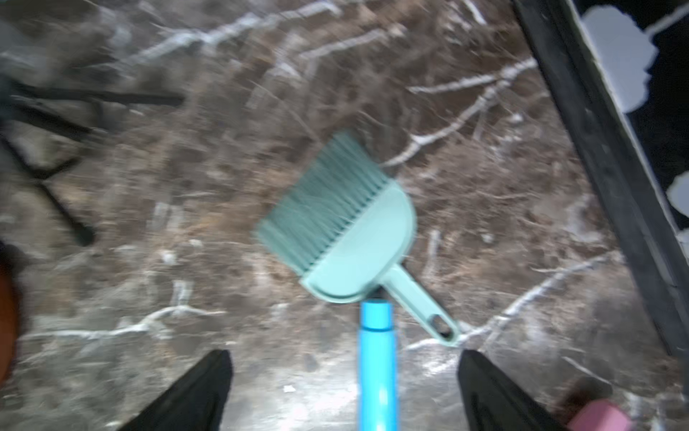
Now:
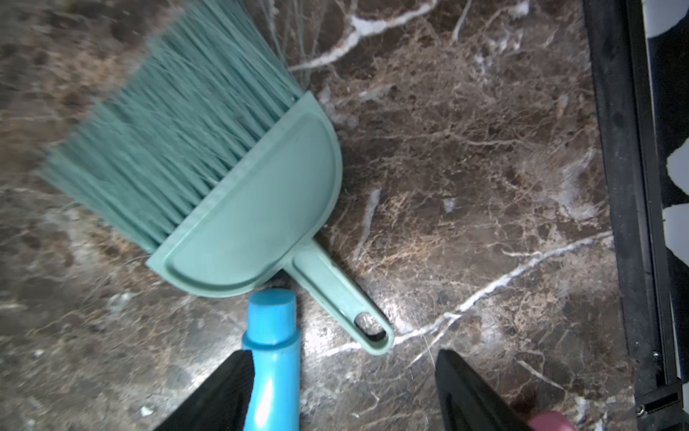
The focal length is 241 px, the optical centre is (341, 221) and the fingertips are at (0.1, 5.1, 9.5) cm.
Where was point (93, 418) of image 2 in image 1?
[255, 392]
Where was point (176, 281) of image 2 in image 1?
[317, 293]
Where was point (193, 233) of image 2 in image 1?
[326, 263]
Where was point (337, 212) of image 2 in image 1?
[411, 246]
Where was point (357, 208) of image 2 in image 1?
[423, 243]
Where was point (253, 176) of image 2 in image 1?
[361, 227]
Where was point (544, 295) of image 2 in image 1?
[572, 301]
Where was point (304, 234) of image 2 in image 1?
[392, 261]
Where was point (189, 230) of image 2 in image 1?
[323, 260]
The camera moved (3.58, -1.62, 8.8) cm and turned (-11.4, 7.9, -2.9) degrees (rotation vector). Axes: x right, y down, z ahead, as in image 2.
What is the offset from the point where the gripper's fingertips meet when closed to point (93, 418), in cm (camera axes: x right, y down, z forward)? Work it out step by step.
Same point in image 1: (255, 392)
Lens distortion: small
Without the rotation = (255, 392) rotated by (11.4, -7.9, 2.9) degrees = (220, 331)
Disparity in x = 220 - 93 = 127 px
Pixels from centre = 220 - 341 = -121 px
Depth = (focal length × move right - pixels from centre × move ahead) / disparity = (241 × 3.58 - (-121) × 8.8) / 127 = (862.78 - (-1064.8)) / 127 = 1927.58 / 127 = 15.2 cm
Right of the camera ≈ -15.7 cm
Down from the camera ≈ 11.6 cm
From the fingertips = (right, down, depth) - fingertips = (-15.7, 11.6, 15.2) - (0.1, 5.1, 9.5) = (-15.8, 6.5, 5.7) cm
If I closed now, would that point be between the fingertips? no
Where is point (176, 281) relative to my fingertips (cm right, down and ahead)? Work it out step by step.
Same point in image 1: (317, 293)
Lens distortion: small
Without the rotation = (317, 293) rotated by (11.4, -7.9, 2.9) degrees = (282, 242)
Disparity in x = 282 - 176 = 106 px
Pixels from centre = 282 - 341 = -59 px
Depth = (focal length × move right - pixels from centre × move ahead) / disparity = (241 × 3.58 - (-59) × 8.8) / 106 = (862.78 - (-519.2)) / 106 = 1381.98 / 106 = 13.0 cm
Right of the camera ≈ -8.9 cm
Down from the camera ≈ 3.0 cm
From the fingertips = (right, down, depth) - fingertips = (-8.9, 3.0, 13.0) - (0.1, 5.1, 9.5) = (-9.0, -2.1, 3.5) cm
If I closed now, would that point be between the fingertips? no
